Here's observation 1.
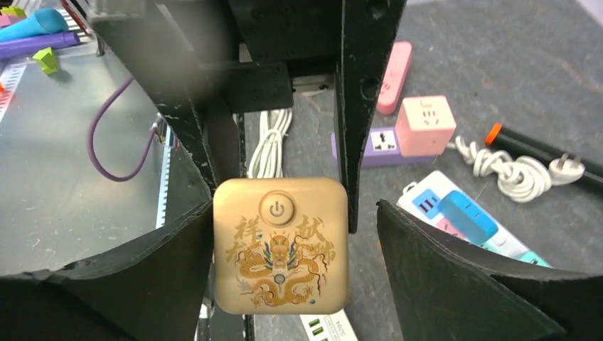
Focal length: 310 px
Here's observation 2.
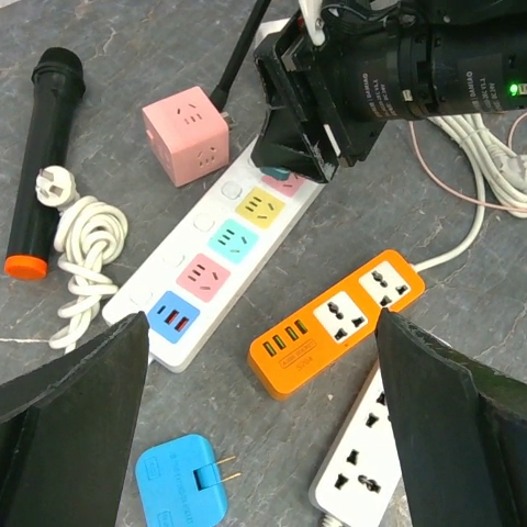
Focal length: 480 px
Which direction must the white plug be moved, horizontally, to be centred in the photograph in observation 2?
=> right
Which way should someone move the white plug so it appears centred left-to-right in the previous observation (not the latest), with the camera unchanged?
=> left
